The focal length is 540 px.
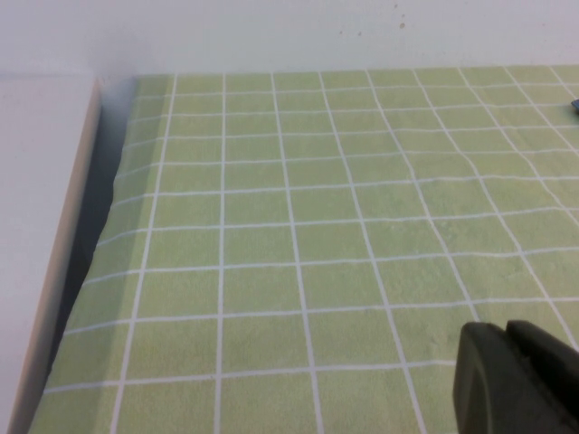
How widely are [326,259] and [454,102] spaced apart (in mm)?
276

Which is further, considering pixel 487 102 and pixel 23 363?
pixel 487 102

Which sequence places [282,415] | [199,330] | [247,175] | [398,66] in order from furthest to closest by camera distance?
1. [398,66]
2. [247,175]
3. [199,330]
4. [282,415]

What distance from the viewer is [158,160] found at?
0.459 meters

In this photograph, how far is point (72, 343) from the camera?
311mm

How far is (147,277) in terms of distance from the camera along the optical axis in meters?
0.351

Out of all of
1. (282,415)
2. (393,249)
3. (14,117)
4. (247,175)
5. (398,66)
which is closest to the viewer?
(282,415)

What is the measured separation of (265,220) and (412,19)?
31.4cm

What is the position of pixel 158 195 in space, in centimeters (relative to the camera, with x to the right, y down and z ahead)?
(-9.8, -2.2, 42.0)

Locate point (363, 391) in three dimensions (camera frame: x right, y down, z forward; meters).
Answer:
(0.041, 0.088, 0.289)

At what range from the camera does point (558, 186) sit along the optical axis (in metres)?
0.440

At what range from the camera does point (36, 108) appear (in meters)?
0.522

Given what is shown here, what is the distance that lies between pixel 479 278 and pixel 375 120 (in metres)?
0.217

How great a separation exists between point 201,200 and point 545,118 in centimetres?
34.3

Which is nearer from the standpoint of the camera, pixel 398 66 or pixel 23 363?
pixel 23 363

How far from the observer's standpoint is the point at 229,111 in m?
0.529

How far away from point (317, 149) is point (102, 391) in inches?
10.80

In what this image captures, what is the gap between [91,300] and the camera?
0.336 meters

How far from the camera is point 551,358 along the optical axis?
93mm

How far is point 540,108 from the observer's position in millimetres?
547

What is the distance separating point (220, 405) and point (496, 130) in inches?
14.56

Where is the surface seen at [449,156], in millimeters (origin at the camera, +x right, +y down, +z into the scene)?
(140, -58, 472)

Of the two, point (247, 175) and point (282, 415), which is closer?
point (282, 415)
